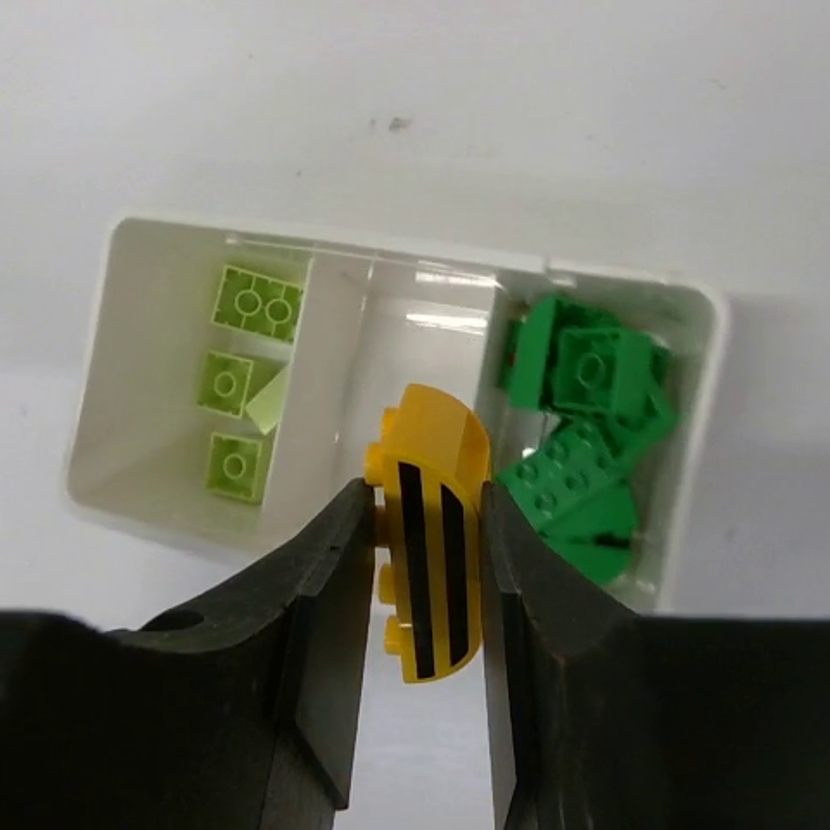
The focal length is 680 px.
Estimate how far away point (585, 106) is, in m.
0.340
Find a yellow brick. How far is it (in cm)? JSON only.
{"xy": [436, 453], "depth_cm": 13.8}
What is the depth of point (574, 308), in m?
0.281
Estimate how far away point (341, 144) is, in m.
0.376
